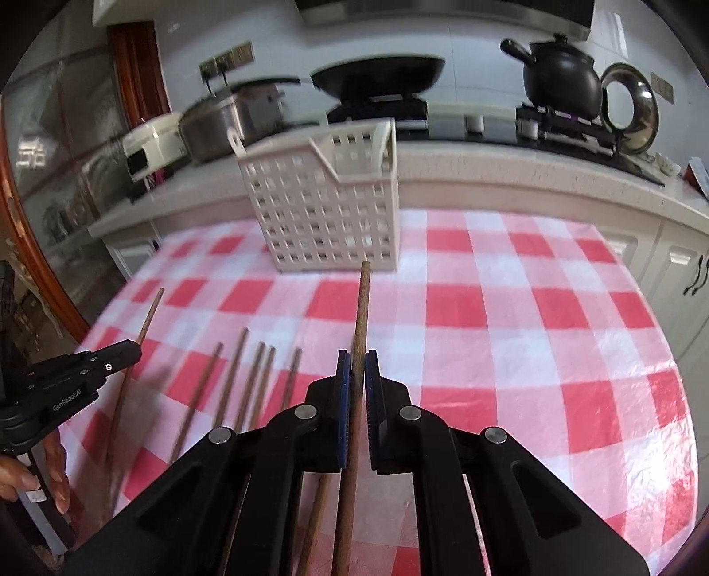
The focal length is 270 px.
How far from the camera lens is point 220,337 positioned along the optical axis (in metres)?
0.25

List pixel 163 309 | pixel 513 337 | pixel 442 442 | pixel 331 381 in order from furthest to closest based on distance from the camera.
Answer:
pixel 163 309 → pixel 513 337 → pixel 331 381 → pixel 442 442

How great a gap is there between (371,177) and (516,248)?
7.92 inches

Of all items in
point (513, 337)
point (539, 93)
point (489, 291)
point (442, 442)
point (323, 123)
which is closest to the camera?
point (442, 442)

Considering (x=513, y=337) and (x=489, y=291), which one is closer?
(x=513, y=337)

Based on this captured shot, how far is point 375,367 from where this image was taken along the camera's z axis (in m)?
0.11

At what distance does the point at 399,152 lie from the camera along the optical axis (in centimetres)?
32.3

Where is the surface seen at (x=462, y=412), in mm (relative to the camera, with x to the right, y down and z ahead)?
(72, 81, 164)

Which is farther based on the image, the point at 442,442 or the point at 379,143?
the point at 379,143

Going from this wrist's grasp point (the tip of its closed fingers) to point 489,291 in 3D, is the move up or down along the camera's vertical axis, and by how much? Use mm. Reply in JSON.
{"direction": "up", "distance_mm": 38}

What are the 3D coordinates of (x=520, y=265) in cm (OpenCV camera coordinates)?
(18.5, -3.2, 26.7)

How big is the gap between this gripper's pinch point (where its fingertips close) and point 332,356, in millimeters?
91

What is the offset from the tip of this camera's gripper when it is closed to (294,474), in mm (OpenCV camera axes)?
(-17, 9, -72)

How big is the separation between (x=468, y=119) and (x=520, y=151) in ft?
0.34

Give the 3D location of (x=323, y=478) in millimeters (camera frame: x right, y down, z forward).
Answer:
(-20, 116, 142)

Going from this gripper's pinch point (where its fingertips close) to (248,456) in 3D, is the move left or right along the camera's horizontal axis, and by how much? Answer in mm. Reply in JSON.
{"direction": "left", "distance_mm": 32}

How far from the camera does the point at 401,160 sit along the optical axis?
32.4 cm

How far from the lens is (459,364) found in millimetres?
193

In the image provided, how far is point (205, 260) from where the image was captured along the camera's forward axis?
37.9 cm

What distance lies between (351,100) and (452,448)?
62.1 centimetres

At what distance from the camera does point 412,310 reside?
9.59 inches

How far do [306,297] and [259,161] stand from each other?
0.14 meters

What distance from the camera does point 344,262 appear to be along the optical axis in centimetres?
28.8

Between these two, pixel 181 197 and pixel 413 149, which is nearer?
pixel 413 149

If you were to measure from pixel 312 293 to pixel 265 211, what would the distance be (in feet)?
0.32

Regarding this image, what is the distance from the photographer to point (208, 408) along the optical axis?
18.9 cm

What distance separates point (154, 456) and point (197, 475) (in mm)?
187
